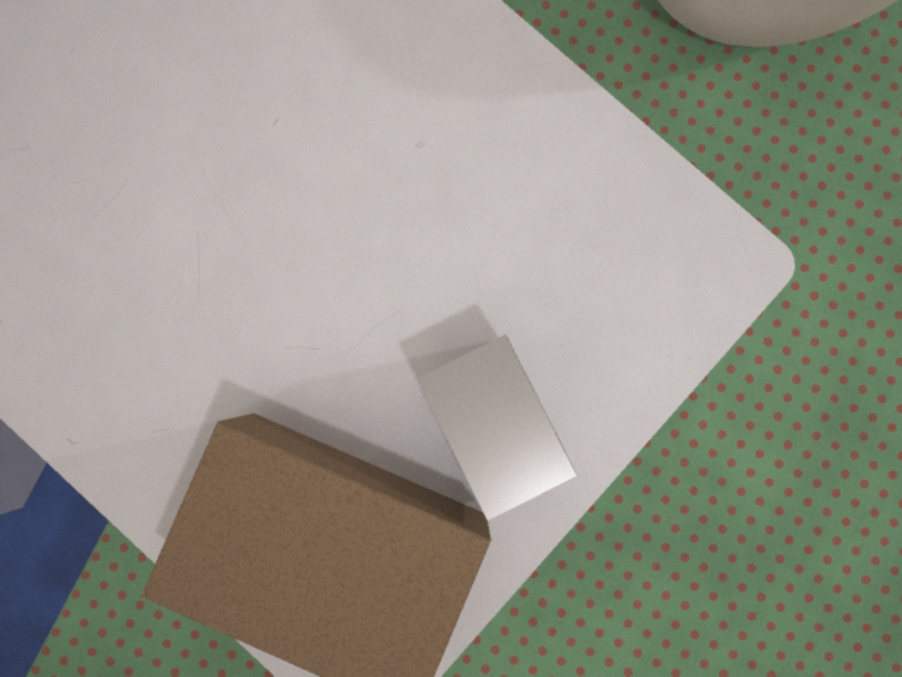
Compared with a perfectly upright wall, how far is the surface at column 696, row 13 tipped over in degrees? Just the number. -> 15
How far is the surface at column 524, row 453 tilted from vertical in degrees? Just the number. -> 90
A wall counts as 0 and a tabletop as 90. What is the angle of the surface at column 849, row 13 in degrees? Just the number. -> 4
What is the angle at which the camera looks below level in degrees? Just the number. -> 87
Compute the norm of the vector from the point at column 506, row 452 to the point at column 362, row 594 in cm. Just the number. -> 9
